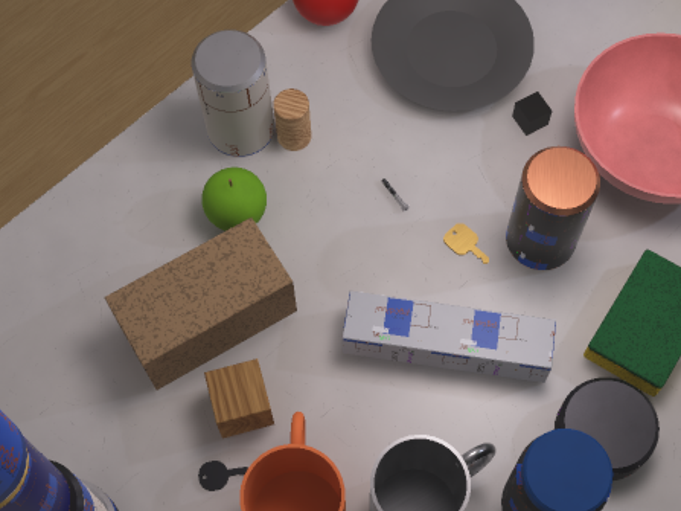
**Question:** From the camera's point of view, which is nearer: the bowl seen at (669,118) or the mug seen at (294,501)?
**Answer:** The mug.

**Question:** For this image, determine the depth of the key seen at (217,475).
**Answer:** About 97.4cm.

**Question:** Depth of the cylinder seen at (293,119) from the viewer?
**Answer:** About 105.6cm.

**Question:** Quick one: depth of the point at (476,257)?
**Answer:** About 106.0cm.

